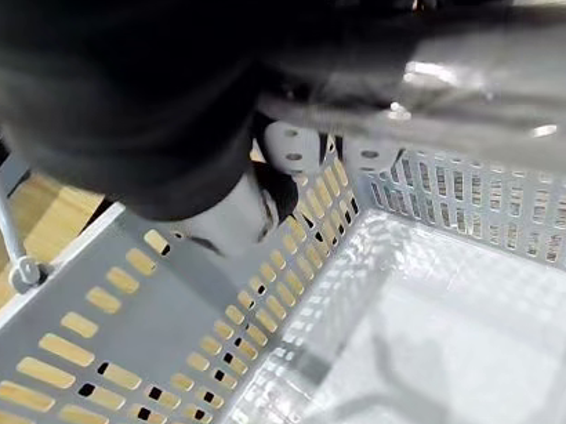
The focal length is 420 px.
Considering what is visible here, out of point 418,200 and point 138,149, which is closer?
point 138,149

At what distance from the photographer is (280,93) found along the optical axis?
0.243 ft

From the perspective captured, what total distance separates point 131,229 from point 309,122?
0.517 ft

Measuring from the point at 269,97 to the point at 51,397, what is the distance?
0.200m

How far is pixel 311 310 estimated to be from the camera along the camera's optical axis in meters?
0.352

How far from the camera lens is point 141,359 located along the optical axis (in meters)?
0.242

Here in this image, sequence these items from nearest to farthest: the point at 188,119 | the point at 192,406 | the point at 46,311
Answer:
the point at 188,119, the point at 46,311, the point at 192,406

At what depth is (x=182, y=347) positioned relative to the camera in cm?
26.7

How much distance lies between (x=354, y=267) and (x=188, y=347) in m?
0.157

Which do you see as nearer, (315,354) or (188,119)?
(188,119)

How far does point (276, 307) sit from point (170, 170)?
278mm

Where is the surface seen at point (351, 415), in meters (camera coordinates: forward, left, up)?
(0.303, -0.048, -0.143)

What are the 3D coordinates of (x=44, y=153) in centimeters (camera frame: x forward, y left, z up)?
(6.6, 3.7, 0.9)

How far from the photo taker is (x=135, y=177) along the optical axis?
0.071 meters

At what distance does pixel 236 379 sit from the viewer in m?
0.325

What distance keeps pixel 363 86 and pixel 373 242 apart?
1.038 feet

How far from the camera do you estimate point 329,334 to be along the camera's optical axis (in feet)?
1.107

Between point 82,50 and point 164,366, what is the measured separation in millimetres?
243

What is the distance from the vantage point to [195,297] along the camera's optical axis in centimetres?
25.9

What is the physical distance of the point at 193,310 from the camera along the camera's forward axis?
26.3cm

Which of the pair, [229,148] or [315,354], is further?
[315,354]

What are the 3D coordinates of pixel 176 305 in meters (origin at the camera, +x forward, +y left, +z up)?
(0.250, 0.063, -0.055)

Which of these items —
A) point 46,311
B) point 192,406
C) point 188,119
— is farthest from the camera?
point 192,406
